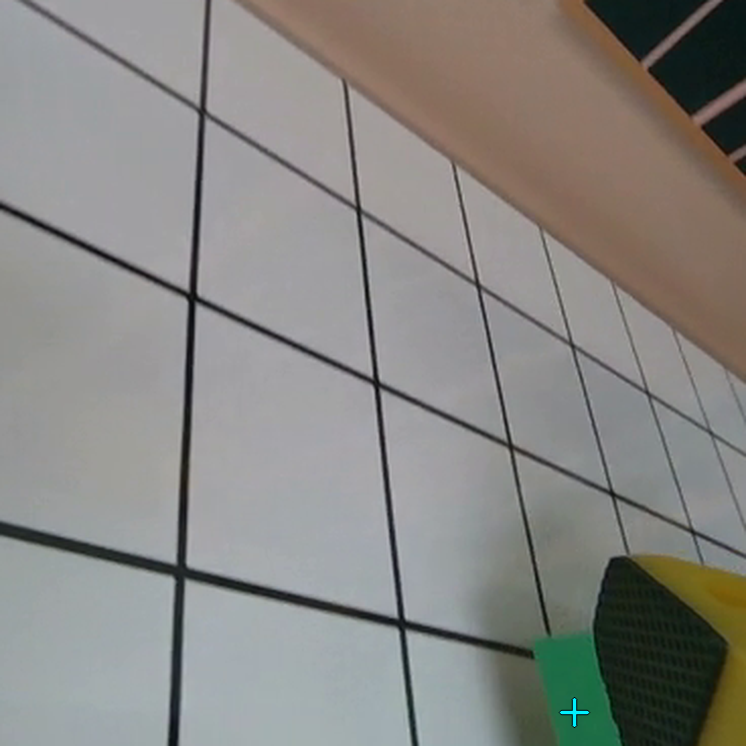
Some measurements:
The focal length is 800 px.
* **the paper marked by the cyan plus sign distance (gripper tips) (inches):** 10
